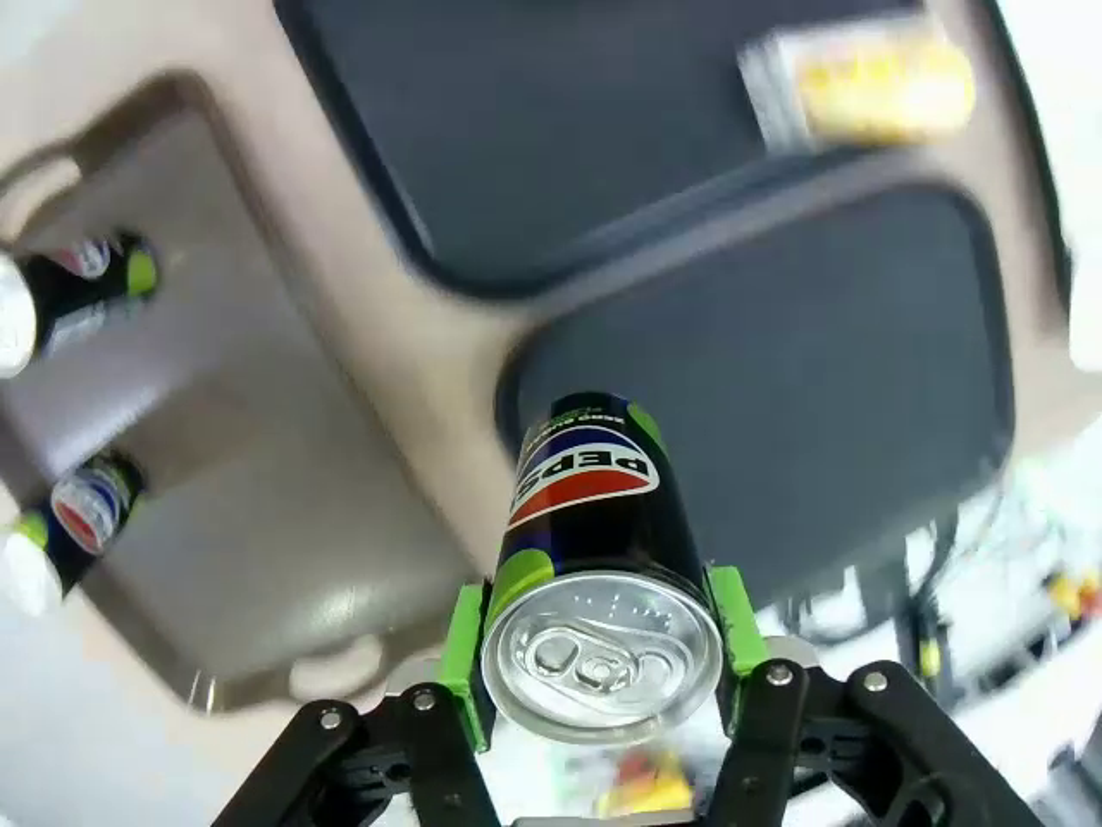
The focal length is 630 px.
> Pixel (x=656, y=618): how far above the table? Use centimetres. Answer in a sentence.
Relative to the table, the height of pixel (x=656, y=618) is 23.1 centimetres.
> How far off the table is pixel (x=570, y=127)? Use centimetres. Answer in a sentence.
Measured up from the table, pixel (x=570, y=127) is at 0.0 centimetres.
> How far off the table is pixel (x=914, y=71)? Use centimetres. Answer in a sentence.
Measured up from the table, pixel (x=914, y=71) is at 8.5 centimetres.
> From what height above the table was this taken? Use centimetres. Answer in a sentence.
The lens's height over the table is 33.0 centimetres.
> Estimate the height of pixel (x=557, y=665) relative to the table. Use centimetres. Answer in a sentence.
Pixel (x=557, y=665) is 23.2 centimetres above the table.
